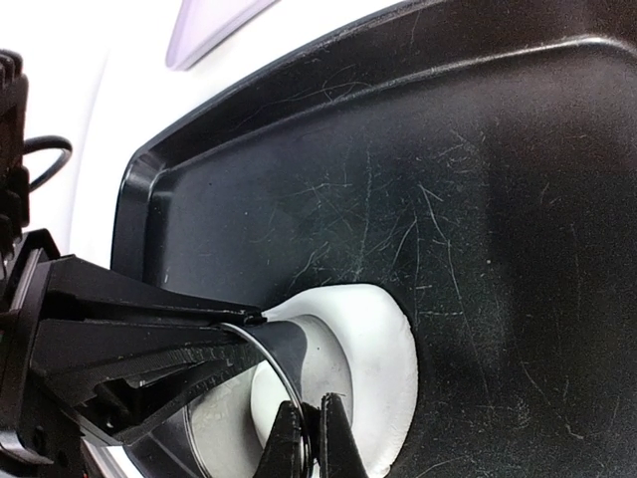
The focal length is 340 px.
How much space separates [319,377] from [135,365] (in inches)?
2.48

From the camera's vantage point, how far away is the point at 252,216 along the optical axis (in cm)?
18.7

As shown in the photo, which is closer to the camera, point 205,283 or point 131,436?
point 131,436

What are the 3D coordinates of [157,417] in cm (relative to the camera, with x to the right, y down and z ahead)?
(-6.3, 7.3, 11.9)

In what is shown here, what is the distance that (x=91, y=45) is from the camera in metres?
0.571

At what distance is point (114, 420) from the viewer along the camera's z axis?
0.108 m

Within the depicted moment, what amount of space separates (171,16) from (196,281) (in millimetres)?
353

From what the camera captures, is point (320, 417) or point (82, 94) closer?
point (320, 417)

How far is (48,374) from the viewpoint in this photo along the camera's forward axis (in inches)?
2.74

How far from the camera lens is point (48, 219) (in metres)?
0.518

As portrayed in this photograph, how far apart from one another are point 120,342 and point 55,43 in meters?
0.785

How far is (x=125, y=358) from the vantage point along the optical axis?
90 millimetres

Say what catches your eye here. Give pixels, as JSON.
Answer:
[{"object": "ring", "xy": [285, 340]}]

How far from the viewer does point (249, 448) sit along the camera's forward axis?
128 mm

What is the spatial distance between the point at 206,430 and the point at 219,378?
29 mm

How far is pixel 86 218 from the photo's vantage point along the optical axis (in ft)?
1.519

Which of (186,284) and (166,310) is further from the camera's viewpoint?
(186,284)

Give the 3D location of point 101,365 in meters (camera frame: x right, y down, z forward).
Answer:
(-0.062, 0.037, 0.083)
